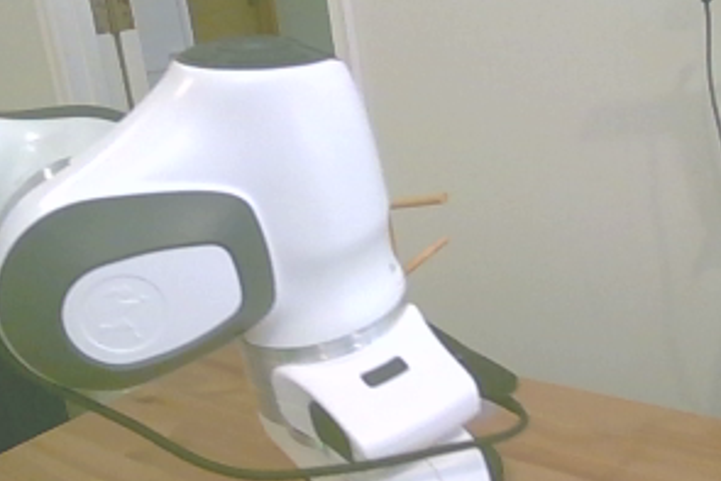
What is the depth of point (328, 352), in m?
0.444
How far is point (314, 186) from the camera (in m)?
0.415
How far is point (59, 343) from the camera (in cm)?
38.4
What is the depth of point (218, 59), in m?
0.409
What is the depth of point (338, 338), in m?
0.443
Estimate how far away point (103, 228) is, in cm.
37.8
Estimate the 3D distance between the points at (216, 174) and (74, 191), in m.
0.056
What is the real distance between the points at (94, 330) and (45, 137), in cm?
12.9
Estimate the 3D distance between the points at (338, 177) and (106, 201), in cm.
9.7
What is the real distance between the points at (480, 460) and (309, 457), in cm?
13.3
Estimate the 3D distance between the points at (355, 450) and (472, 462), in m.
0.056
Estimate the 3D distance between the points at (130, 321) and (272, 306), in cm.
6.1
